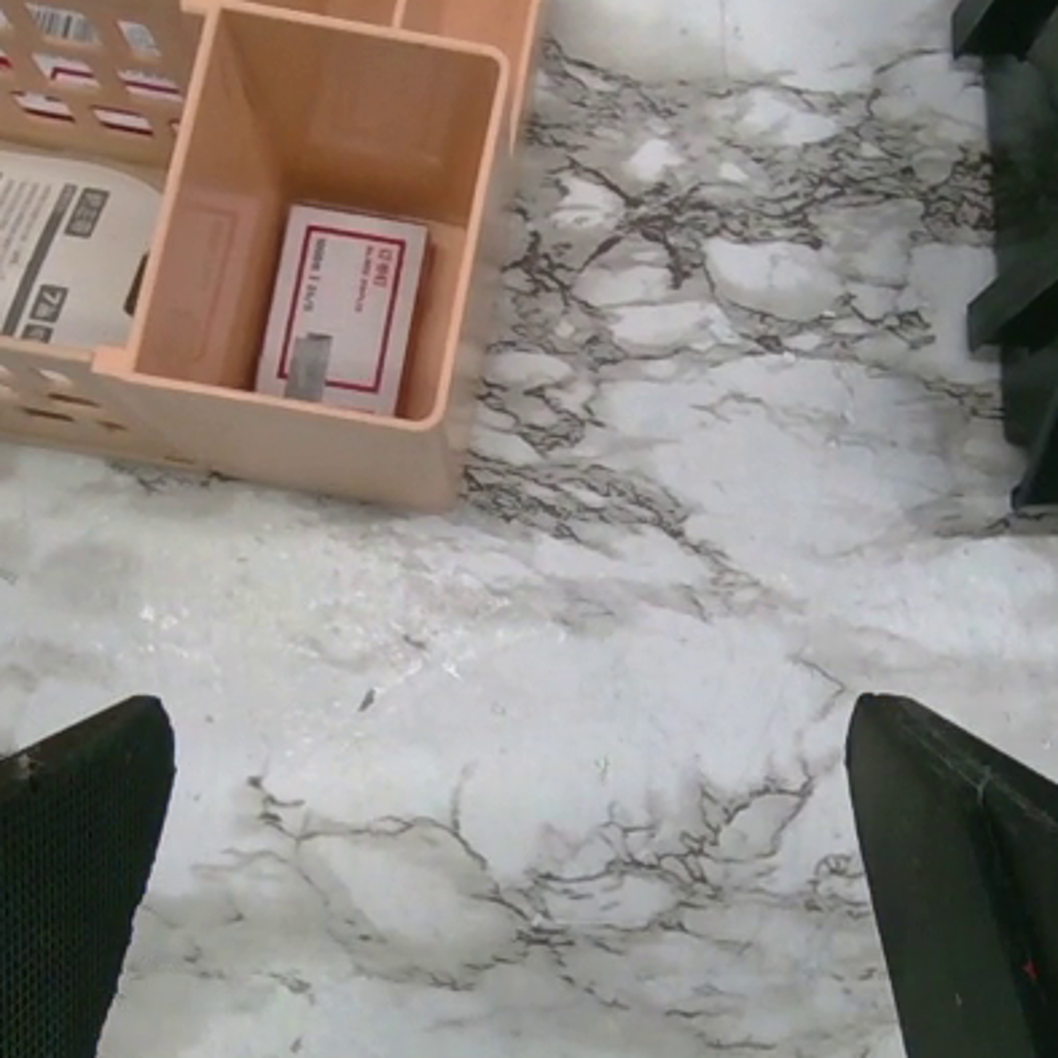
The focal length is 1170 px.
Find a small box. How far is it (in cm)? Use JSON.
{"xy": [345, 291], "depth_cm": 30.7}
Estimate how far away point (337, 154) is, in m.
0.30
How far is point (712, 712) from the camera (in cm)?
31.4
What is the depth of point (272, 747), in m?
0.31
